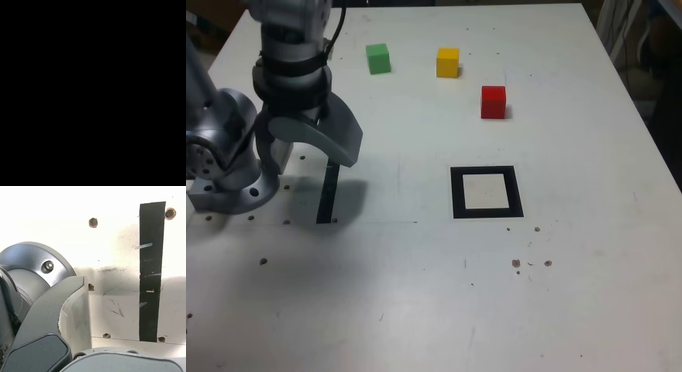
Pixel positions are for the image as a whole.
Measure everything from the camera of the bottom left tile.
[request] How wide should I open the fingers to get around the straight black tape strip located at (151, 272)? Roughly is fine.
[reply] approx. 2 centimetres
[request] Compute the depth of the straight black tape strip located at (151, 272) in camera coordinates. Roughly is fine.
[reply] approx. 17 centimetres
